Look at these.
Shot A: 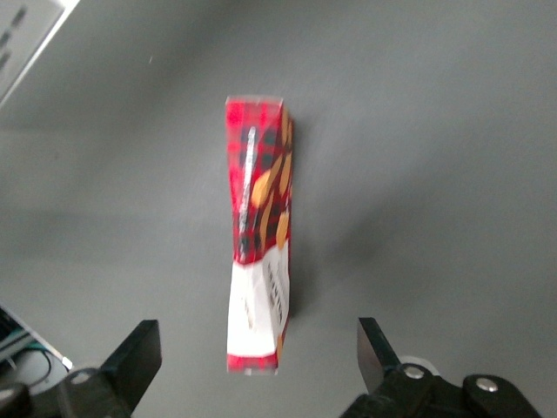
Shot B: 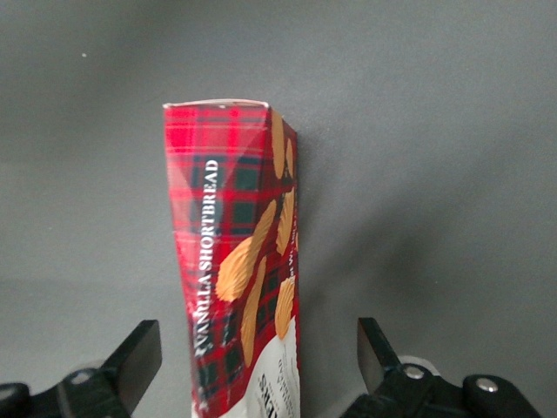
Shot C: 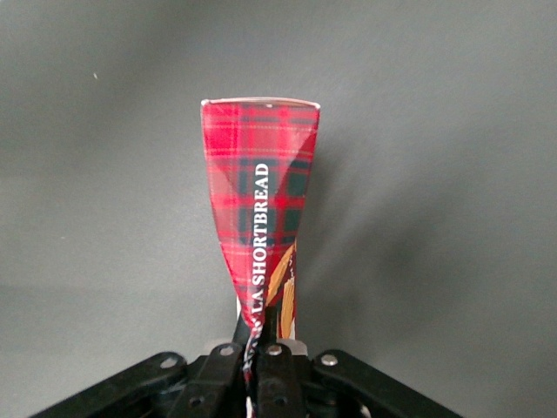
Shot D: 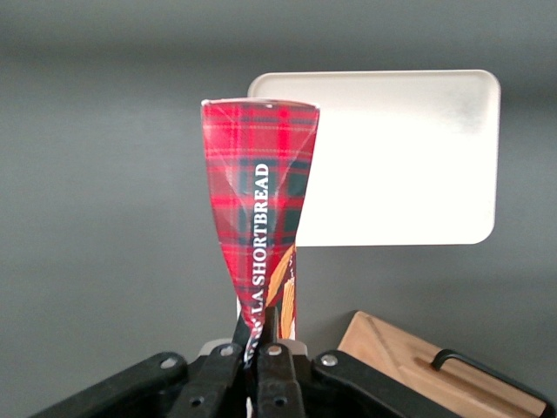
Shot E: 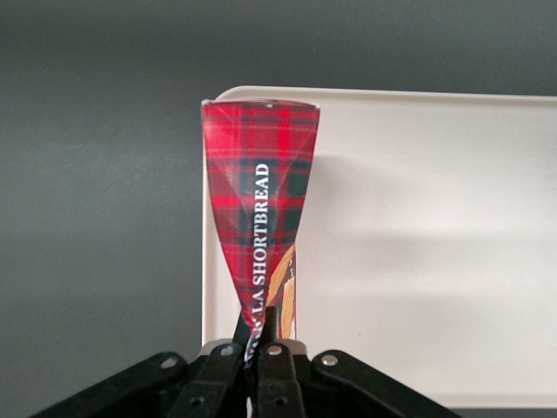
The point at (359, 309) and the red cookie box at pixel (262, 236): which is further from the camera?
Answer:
The point at (359, 309)
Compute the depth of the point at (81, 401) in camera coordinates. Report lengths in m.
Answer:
Roughly 0.091 m
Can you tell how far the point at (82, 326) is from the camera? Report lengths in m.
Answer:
Roughly 0.285 m
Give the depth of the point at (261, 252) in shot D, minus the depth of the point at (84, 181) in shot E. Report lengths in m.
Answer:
-0.162 m
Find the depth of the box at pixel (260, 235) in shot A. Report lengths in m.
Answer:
Roughly 0.267 m
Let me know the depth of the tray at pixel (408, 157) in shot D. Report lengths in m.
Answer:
Roughly 0.521 m
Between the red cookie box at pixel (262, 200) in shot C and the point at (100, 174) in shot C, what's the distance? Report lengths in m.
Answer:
Roughly 0.197 m
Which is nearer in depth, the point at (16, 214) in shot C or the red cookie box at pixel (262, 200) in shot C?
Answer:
The red cookie box at pixel (262, 200) in shot C
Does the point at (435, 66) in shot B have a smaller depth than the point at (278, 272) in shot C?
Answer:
No
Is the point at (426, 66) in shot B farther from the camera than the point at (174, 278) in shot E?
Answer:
No
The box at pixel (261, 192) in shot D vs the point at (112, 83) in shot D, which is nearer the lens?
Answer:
The box at pixel (261, 192) in shot D
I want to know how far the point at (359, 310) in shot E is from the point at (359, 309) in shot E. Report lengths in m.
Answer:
Roughly 0.001 m
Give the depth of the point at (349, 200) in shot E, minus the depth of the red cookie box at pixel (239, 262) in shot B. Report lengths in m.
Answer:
0.150 m
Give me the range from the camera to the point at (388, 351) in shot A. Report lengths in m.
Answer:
Roughly 0.117 m
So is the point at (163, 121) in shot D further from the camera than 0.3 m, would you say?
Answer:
Yes
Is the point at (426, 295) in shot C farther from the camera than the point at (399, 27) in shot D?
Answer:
No
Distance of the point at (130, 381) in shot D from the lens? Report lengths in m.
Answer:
Roughly 0.099 m
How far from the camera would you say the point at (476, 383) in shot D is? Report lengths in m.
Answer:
Roughly 0.410 m
